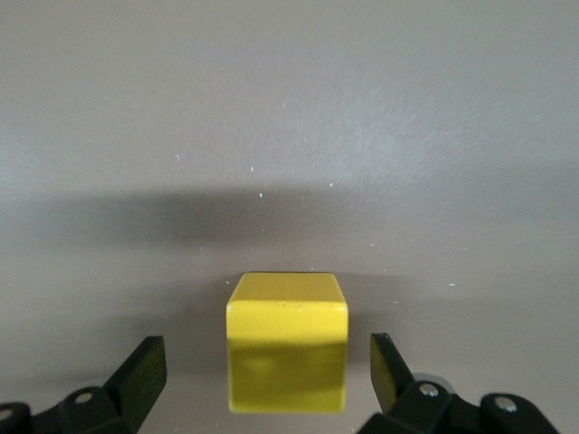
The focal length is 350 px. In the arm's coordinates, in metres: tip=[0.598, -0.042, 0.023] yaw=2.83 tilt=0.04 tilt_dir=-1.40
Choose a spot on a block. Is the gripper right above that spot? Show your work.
Block: at (287, 344)
Going straight down, the gripper lands at: (268, 345)
Error right in the image ≈ 0.009 m
Error up in the image ≈ 0.006 m
Image right, in the arm's axes = (cos(yaw), sin(yaw)) = (cos(2.83), sin(2.83)) = (-0.952, 0.307)
Image up, in the arm's axes = (-sin(yaw), cos(yaw)) = (-0.307, -0.952)
Move = error right × image right + error up × image up = 0.009 × (-0.952, 0.307) + 0.006 × (-0.307, -0.952) = (-0.010, -0.003) m
Goal = tip + move = (0.598, -0.042) + (-0.010, -0.003) = (0.588, -0.045) m
Distance to move = √((-0.010)² + (-0.003)²) = 0.010 m
Lined up (within 0.02 m)? 0.010 < 0.02, so yes
